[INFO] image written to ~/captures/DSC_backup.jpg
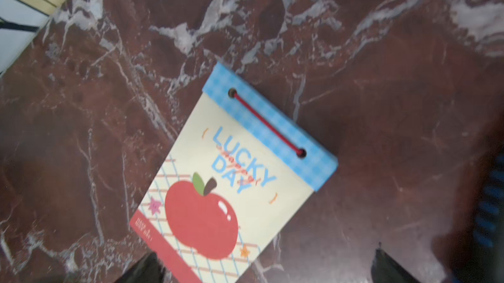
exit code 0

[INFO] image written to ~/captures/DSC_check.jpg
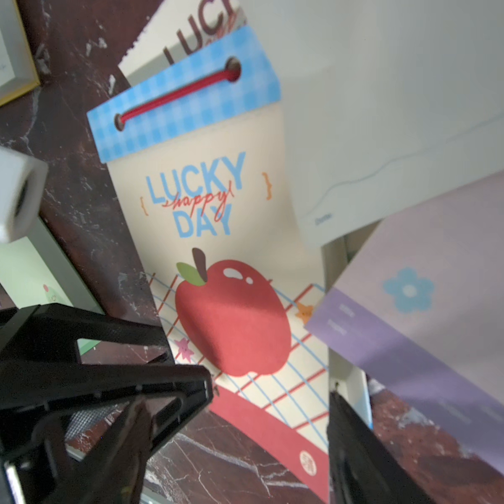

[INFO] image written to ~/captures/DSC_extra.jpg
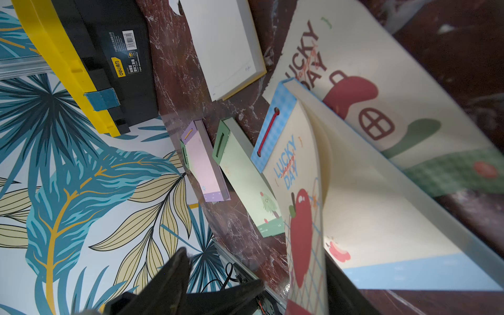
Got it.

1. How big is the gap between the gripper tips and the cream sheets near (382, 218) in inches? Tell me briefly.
3.2 inches.
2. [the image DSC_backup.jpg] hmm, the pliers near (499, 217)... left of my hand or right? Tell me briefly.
That's right.
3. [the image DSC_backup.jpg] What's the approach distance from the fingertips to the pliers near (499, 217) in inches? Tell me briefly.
Estimated 0.5 inches.
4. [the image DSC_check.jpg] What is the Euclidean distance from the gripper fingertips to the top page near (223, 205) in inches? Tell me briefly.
About 2.6 inches from the top page near (223, 205).
